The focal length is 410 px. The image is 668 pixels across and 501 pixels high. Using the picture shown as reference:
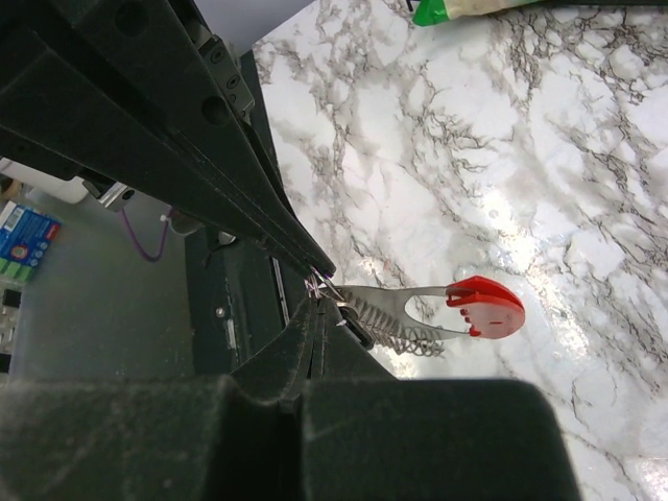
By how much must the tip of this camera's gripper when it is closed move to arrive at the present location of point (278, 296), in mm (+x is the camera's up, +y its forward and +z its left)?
(-30, 311, 60)

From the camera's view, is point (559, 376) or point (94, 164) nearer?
point (94, 164)

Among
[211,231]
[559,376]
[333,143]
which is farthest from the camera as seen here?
[211,231]

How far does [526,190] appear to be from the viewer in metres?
0.372

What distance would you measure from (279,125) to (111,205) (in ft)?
1.380

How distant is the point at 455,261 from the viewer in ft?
1.241

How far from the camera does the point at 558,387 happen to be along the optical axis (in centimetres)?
30.5

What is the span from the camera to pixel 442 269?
1.251ft

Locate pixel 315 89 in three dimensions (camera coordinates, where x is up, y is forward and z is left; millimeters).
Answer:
(222, 556, 29)

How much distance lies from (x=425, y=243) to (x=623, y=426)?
0.208 meters

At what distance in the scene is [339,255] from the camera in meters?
0.439

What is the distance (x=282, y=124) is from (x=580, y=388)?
0.458 meters

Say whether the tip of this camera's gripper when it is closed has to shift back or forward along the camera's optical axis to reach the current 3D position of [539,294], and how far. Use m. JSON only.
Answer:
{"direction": "forward", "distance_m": 0.186}

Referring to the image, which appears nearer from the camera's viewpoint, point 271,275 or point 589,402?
point 589,402

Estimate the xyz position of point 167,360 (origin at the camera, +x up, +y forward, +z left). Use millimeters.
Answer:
(-132, 498, 207)

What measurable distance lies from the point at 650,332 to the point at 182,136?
0.334 meters

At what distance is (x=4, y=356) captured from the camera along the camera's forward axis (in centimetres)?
65.4

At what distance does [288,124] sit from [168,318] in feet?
0.986

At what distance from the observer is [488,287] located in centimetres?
16.6

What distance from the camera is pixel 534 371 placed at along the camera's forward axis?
1.039 ft

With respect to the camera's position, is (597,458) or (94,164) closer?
(94,164)

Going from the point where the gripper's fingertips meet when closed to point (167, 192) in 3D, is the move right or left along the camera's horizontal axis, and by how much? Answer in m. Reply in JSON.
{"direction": "left", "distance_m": 0.047}

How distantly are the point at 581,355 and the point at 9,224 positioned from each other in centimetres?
84.2

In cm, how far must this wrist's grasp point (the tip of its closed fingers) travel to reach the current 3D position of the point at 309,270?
1.9

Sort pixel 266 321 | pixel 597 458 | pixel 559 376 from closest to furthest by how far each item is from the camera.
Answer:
1. pixel 597 458
2. pixel 559 376
3. pixel 266 321

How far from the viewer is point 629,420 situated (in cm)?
28.0

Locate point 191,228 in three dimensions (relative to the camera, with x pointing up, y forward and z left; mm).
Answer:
(34, 566, 201)
